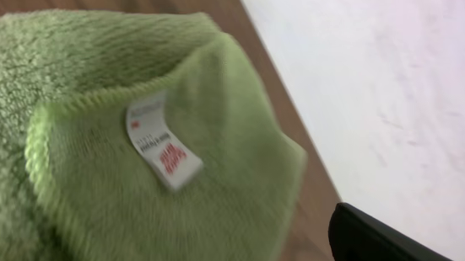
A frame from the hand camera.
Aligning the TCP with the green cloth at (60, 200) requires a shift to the left.
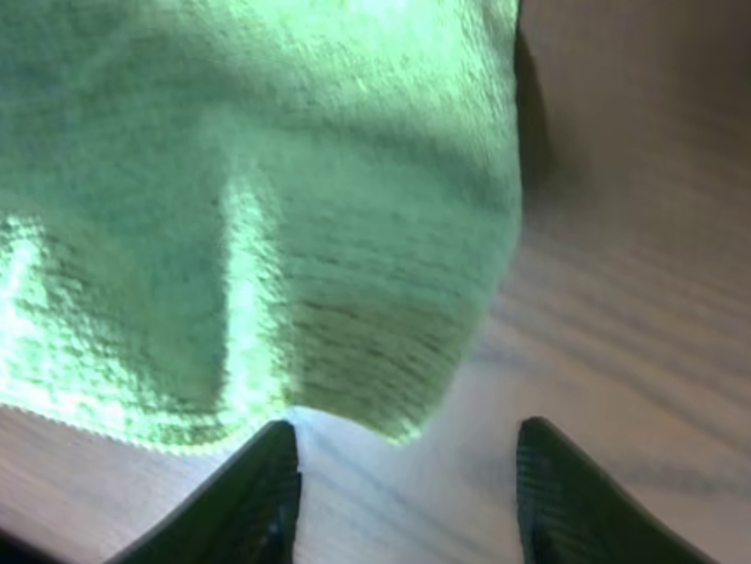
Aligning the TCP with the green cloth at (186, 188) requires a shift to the left.
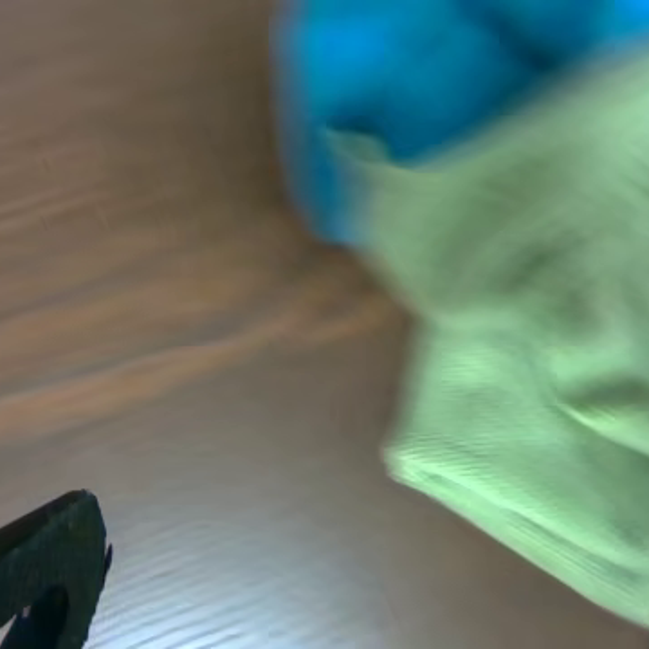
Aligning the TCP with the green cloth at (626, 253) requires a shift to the right.
